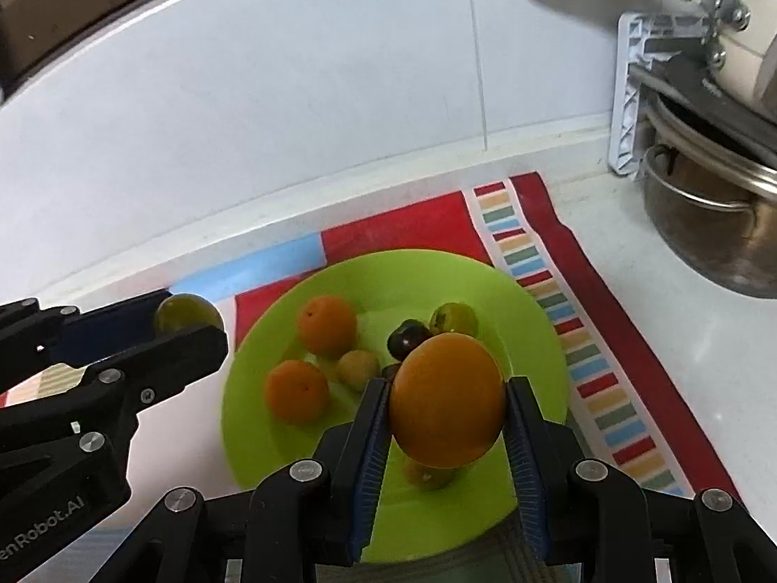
Would it be wrong to say the steel pot at (720, 208) is in the left half of the picture?
yes
Advising a photographer using on-camera flash on two matching objects: which risks being underexposed, the green fruit at (450, 318) or the orange at (446, 391)?
the green fruit
